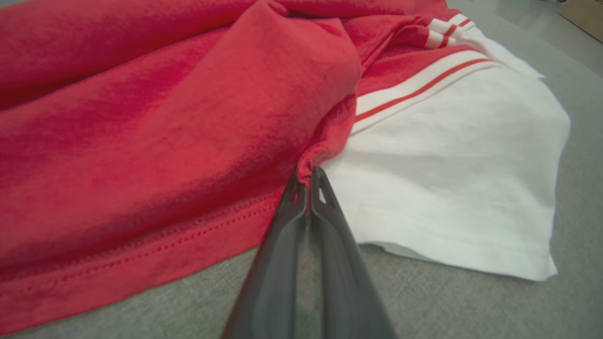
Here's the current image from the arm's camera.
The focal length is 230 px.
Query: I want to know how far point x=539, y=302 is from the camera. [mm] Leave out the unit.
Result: 98
